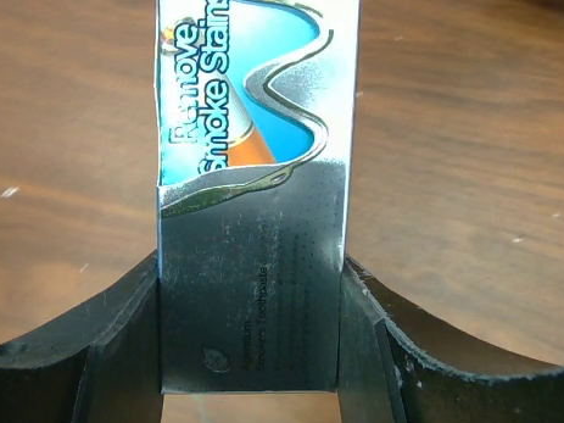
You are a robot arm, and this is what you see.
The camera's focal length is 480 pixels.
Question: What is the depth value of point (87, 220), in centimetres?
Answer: approximately 26.3 cm

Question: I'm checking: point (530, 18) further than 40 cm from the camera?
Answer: nope

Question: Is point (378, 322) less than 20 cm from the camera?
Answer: yep

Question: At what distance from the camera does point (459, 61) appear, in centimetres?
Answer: approximately 25.1 cm

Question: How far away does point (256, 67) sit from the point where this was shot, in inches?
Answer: approximately 4.3 in

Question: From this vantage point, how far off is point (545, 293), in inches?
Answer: approximately 9.1 in

